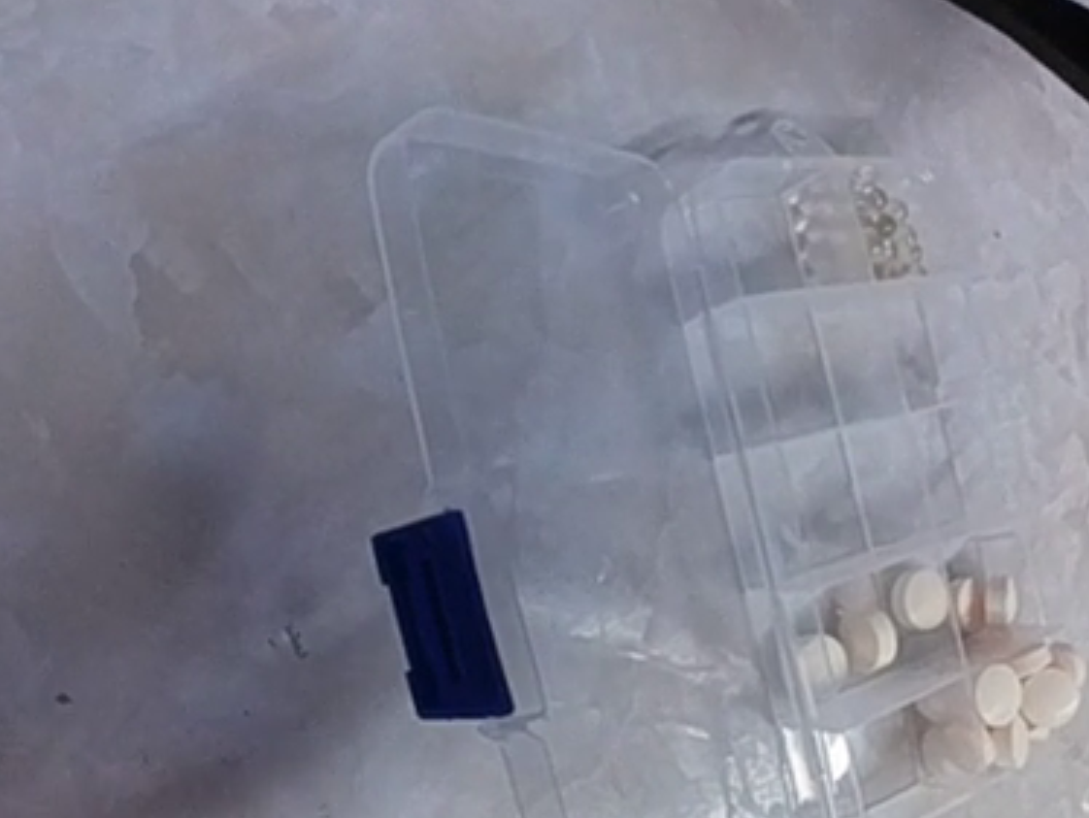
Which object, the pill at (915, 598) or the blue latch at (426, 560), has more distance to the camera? pill
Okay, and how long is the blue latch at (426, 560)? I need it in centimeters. 2.5
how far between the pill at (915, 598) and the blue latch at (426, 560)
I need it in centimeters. 11.8
